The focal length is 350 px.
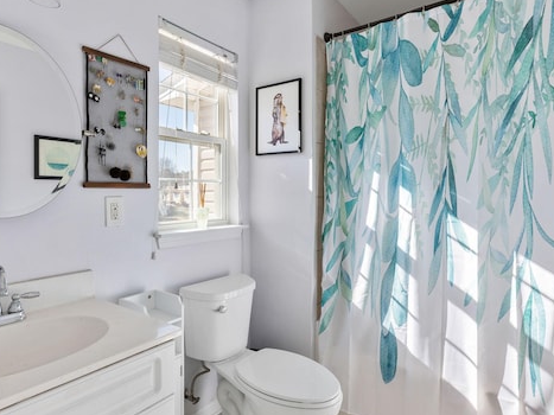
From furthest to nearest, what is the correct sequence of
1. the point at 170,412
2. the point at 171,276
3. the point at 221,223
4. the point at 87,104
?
the point at 221,223 > the point at 171,276 > the point at 87,104 > the point at 170,412

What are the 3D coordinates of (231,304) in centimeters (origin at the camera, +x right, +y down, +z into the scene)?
(-22, 47, 173)

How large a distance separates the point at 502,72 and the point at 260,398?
171 centimetres

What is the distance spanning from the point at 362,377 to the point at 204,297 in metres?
0.95

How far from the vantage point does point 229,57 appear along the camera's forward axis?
202 centimetres

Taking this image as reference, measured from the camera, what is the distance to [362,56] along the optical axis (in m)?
1.88

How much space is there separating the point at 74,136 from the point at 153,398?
98 centimetres

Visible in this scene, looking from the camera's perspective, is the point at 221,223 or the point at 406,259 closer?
the point at 406,259

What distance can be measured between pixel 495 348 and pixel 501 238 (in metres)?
0.47

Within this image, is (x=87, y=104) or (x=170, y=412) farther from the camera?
(x=87, y=104)

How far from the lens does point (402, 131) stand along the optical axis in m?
1.75

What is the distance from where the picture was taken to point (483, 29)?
5.16 feet

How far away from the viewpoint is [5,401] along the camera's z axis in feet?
2.32

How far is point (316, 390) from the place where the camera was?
144cm

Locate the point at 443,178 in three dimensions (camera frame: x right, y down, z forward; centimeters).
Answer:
(77, -14, 166)

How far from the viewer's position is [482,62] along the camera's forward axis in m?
1.57

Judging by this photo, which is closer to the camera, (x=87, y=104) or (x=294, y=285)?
(x=87, y=104)

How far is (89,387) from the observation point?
2.82ft

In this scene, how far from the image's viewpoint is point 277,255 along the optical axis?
82.3 inches

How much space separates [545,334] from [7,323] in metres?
1.96

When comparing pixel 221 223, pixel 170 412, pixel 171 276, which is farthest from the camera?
pixel 221 223

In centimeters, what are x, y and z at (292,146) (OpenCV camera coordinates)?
(8, -35, 199)

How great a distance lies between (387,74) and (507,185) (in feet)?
2.52
